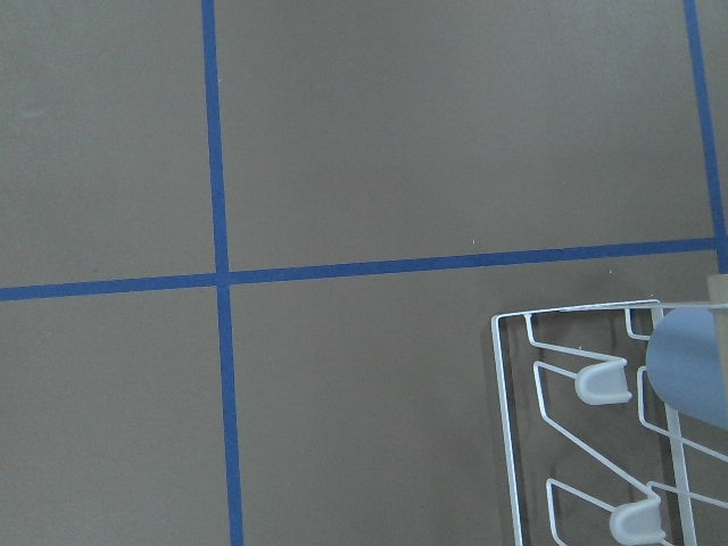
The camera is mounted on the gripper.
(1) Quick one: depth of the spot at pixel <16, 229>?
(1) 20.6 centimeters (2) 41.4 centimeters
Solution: (2) 41.4 centimeters
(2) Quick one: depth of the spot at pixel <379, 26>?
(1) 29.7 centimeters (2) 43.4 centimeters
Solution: (2) 43.4 centimeters
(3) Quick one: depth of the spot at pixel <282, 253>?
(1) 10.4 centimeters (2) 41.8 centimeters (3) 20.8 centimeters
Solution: (2) 41.8 centimeters
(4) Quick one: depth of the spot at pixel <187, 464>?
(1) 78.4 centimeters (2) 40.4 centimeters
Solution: (2) 40.4 centimeters
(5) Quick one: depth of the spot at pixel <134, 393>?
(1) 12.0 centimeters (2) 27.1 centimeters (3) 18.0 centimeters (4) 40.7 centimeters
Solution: (4) 40.7 centimeters
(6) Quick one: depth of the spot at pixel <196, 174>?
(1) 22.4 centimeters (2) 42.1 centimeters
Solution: (2) 42.1 centimeters
